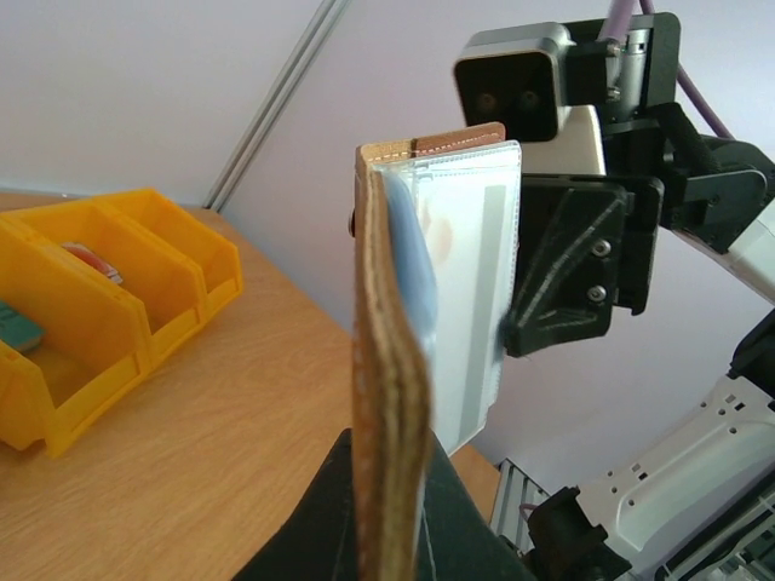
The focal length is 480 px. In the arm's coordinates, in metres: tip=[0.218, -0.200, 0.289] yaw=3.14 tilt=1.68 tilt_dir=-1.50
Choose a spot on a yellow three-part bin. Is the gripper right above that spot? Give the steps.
Yellow three-part bin: at (112, 332)
Where the gripper would land: below the picture
Error right in the picture ≈ -0.141 m
Error up in the picture ≈ 0.297 m
Picture right, in the arm's axes = (cos(yaw), sin(yaw)) = (cos(3.14), sin(3.14)) = (-1.000, 0.002)
Picture up, in the arm's axes = (-sin(yaw), cos(yaw)) = (-0.002, -1.000)
Move = error right × picture right + error up × picture up = -0.141 × (-1.000, 0.002) + 0.297 × (-0.002, -1.000) = (0.140, -0.297) m
Target = tip + move = (0.218, -0.200) + (0.140, -0.297) = (0.358, -0.497) m
Length of the move = √(0.140² + (-0.297)²) = 0.328 m
Lined up (within 0.02 m)? 0.328 ≥ 0.02, so no
